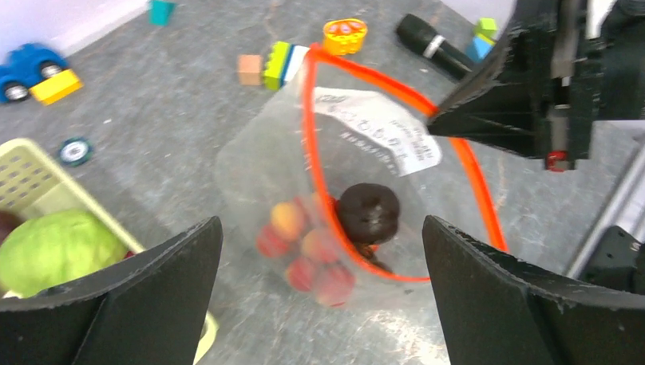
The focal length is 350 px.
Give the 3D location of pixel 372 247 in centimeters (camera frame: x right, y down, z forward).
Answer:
(4.8, 6.3, 33.4)

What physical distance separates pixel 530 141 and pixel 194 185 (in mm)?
372

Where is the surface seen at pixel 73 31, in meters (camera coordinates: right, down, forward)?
(-0.357, -0.217, 0.495)

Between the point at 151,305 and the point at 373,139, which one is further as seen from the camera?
the point at 373,139

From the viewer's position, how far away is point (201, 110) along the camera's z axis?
18.85 inches

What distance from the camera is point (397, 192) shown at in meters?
0.335

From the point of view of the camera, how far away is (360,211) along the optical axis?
324 mm

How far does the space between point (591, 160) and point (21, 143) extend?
73.3 centimetres

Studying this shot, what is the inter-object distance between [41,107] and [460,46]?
0.625 meters

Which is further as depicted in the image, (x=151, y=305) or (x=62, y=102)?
(x=62, y=102)

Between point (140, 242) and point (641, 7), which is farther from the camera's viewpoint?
point (140, 242)

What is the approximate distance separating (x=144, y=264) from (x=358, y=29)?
0.504 metres

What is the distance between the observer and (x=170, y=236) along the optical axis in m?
0.414

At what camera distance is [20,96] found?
1.474 ft

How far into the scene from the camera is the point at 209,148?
1.507 feet

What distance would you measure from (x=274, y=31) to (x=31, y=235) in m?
0.411

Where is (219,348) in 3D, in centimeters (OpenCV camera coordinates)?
(-11.3, 18.2, 37.7)

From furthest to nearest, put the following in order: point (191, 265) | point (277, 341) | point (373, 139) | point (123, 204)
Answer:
1. point (123, 204)
2. point (277, 341)
3. point (373, 139)
4. point (191, 265)

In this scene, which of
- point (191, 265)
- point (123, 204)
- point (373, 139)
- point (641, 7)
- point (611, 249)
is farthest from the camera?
point (611, 249)

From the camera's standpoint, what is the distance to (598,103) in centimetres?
15.9

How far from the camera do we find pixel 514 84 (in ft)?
0.605

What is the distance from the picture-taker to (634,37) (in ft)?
0.476

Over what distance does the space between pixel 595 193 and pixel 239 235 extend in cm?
50.7
